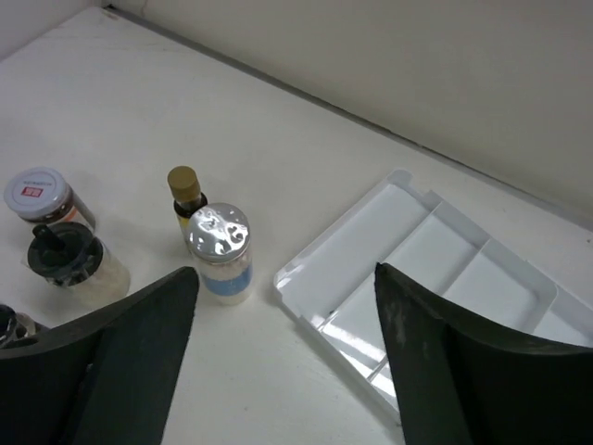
Prompt: How wide is the dented-lidded blue-labelled jar at [219, 236] from the gripper's point of view?
(a) 47.4 cm (b) 5.3 cm (c) 22.9 cm (d) 11.0 cm
Response: (b)

Prompt: Which is the closer of the two, the pale-capped spice jar at [38, 194] or the dented-lidded blue-labelled jar at [219, 236]?
(a) the dented-lidded blue-labelled jar (b) the pale-capped spice jar
Response: (a)

